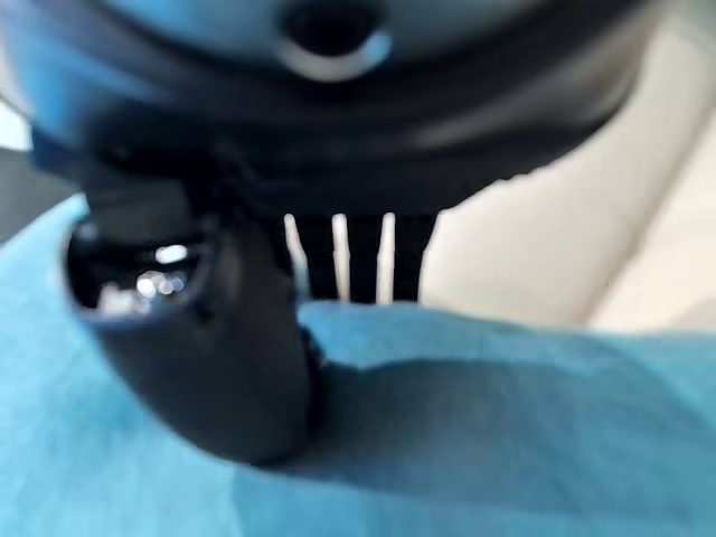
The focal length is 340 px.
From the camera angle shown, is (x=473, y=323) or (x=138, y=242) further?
(x=473, y=323)

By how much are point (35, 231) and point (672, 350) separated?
226 mm

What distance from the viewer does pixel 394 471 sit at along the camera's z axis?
0.079 meters

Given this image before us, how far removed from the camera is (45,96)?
0.144 ft

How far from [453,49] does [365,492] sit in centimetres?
8.5

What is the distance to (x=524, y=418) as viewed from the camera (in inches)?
3.25

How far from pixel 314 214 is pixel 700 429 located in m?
0.099

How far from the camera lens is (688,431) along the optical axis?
0.076m

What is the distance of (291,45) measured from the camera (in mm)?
41

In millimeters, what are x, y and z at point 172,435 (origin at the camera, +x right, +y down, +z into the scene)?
(-42, 35, 76)

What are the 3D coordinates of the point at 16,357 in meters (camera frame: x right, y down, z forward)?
(-0.103, 0.023, 0.101)

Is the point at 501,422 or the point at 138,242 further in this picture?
the point at 501,422

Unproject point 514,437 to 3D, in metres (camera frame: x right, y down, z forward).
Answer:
(0.037, 0.038, 0.081)

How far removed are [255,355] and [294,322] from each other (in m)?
0.014

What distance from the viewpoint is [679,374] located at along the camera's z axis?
0.084 meters

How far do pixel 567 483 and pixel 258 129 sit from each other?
0.092 meters

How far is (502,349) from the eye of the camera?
0.298ft

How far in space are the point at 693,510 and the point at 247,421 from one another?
0.305 ft

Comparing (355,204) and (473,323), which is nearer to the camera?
(355,204)

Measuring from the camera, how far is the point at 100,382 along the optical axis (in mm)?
87

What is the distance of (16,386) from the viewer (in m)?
0.094
